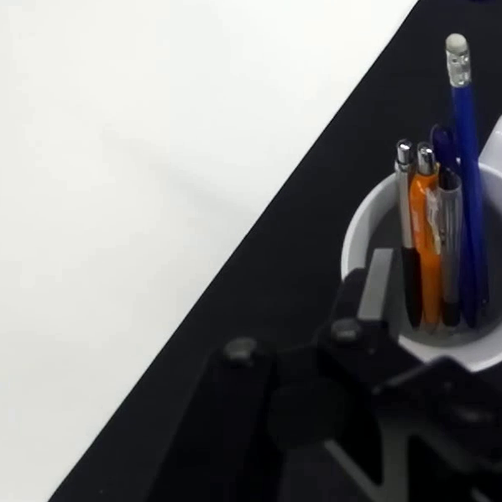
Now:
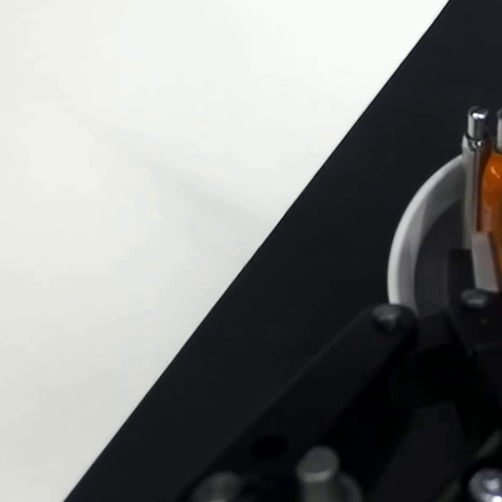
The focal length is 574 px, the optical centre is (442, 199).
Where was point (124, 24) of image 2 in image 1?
[121, 47]
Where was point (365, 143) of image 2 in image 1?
[331, 148]
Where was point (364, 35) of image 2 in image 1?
[329, 55]
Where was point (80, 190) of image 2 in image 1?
[91, 192]
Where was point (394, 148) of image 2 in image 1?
[356, 152]
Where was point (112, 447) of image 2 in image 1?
[129, 400]
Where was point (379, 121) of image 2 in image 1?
[343, 129]
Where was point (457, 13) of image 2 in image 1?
[408, 34]
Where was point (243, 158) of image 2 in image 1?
[228, 162]
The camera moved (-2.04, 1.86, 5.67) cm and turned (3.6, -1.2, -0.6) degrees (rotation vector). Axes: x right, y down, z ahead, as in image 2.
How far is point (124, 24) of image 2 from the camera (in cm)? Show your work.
Match in image 1: (121, 47)
Lens distortion: small
Without the rotation = (121, 47) rotated by (-3.6, 1.2, 0.6) degrees = (142, 83)
Shift in y = 83 - 24 = 59 px
Pixels from centre = 83 - 199 = -116 px
Depth = (focal length * move down - pixels from centre * move ahead) / shift = (574 * 1.86 - (-116) * 5.67) / 59 = (1067.64 - (-657.72)) / 59 = 1725.36 / 59 = 29.2 cm
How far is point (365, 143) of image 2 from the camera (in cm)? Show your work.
Match in image 1: (331, 148)
Lens distortion: small
Without the rotation = (331, 148) rotated by (-3.6, 1.2, 0.6) degrees = (344, 183)
Shift in y = 183 - 143 = 40 px
Pixels from centre = 183 - 199 = -16 px
Depth = (focal length * move down - pixels from centre * move ahead) / shift = (574 * 1.86 - (-16) * 5.67) / 40 = (1067.64 - (-90.72)) / 40 = 1158.36 / 40 = 29.0 cm
